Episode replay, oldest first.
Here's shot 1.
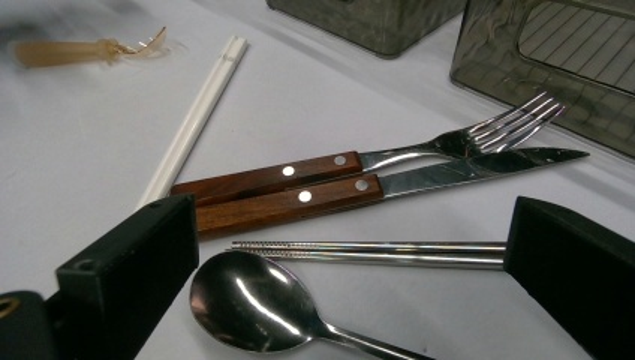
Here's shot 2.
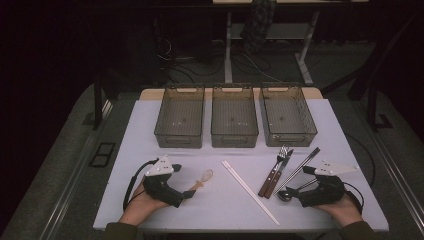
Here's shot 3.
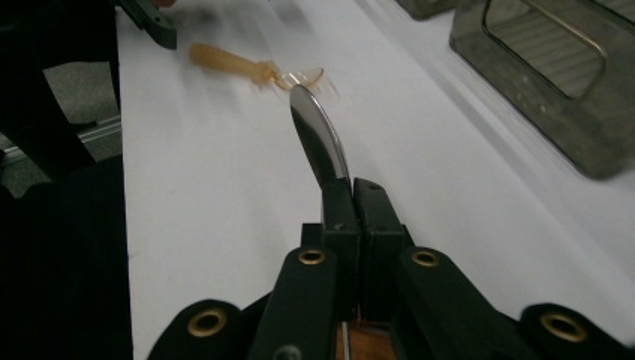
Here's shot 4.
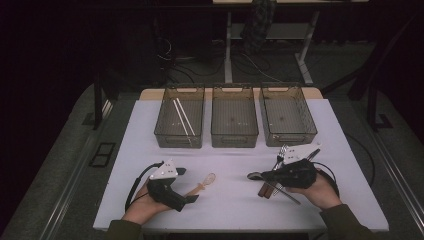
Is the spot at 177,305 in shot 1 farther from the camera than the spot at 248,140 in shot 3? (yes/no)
No
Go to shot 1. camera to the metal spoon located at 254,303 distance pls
4.9 inches
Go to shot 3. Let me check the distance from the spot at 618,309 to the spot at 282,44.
11.1 inches
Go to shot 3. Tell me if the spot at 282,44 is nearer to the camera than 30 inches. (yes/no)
Yes
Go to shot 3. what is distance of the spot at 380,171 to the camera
8.0 inches
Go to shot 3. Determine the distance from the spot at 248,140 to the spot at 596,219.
8.3 inches
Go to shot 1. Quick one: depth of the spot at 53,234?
6.5 inches
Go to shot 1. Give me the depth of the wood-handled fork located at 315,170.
6.5 inches
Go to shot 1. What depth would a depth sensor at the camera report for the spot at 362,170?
6.6 inches
